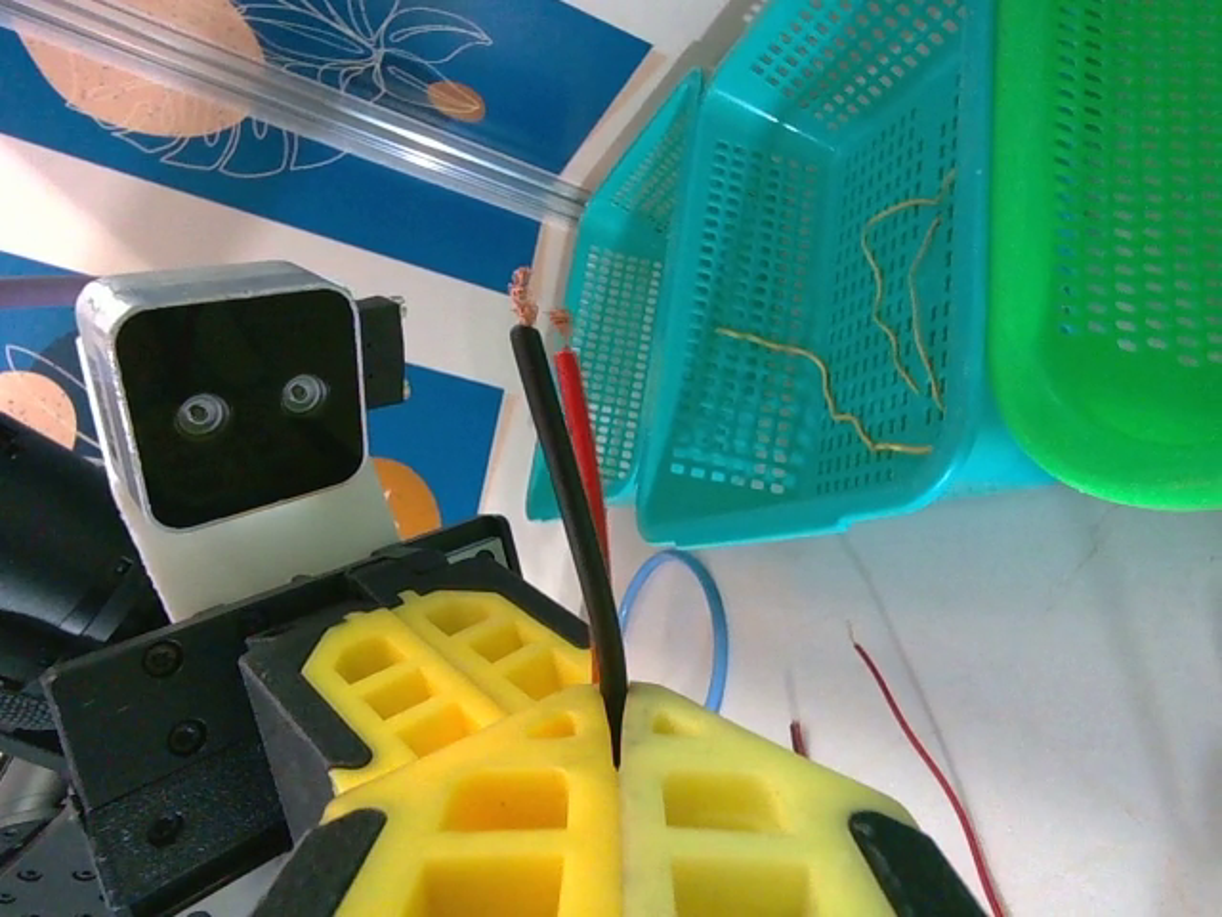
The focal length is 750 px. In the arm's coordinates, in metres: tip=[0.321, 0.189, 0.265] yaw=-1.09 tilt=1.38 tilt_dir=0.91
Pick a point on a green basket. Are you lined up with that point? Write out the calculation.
Green basket: at (1104, 319)
Spot straight below the gripper: right of the picture
Gap right in the picture: about -0.003 m
Gap up in the picture: about 0.161 m
Picture right, in the arm's axes = (cos(yaw), sin(yaw)) = (cos(-1.09), sin(-1.09)) = (0.462, -0.887)
Picture up, in the arm's axes = (-sin(yaw), cos(yaw)) = (0.887, 0.462)
Move = gap right * picture right + gap up * picture up = -0.003 * (0.462, -0.887) + 0.161 * (0.887, 0.462) = (0.141, 0.077) m
Target = tip + move = (0.321, 0.189) + (0.141, 0.077) = (0.462, 0.266) m
Distance to move = sqrt(0.141^2 + 0.077^2) = 0.161 m
Lined up (within 0.02 m)? 0.161 >= 0.02, so no
